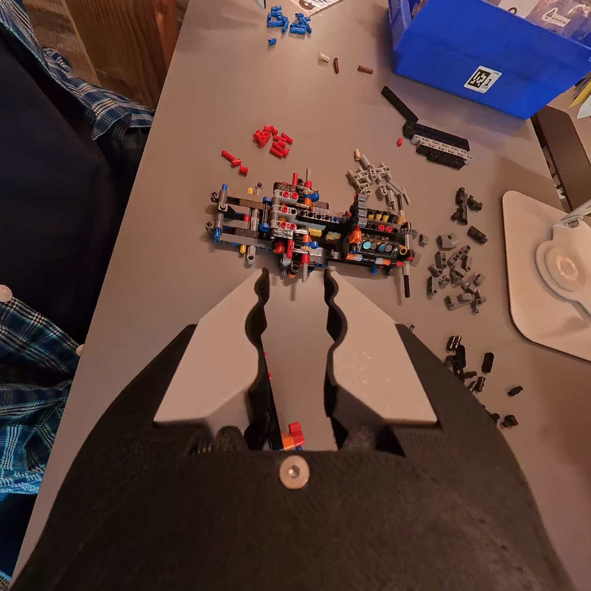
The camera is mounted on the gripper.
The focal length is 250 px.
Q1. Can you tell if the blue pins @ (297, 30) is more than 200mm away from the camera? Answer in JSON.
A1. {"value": true}

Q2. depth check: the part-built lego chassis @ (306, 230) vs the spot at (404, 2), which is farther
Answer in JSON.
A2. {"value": "spot at (404, 2)"}

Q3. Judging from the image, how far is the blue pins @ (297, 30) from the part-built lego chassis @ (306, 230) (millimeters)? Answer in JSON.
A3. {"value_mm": 343}

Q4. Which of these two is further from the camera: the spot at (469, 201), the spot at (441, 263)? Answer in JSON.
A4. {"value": "spot at (469, 201)"}

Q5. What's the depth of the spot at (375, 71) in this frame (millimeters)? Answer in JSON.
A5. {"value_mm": 391}

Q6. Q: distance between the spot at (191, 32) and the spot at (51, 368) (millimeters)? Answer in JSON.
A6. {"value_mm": 412}

